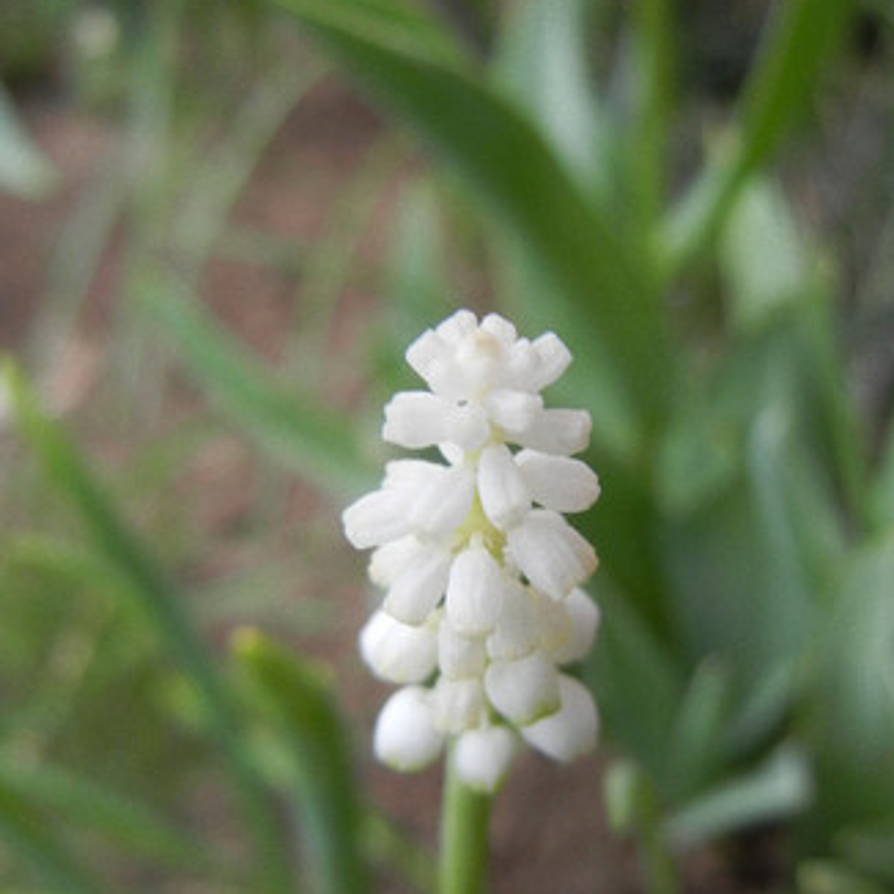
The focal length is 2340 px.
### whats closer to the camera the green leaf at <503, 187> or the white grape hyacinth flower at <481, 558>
the white grape hyacinth flower

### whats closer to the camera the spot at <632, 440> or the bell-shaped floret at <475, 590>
the bell-shaped floret at <475, 590>

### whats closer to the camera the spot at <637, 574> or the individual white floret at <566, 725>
the individual white floret at <566, 725>

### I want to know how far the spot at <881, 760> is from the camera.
24.0 cm

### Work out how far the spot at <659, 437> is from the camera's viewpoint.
27.0 cm

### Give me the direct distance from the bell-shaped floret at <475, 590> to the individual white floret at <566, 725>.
1.8 cm

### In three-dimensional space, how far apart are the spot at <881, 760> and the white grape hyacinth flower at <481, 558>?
11.8 cm

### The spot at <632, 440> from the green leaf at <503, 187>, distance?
4.2 cm

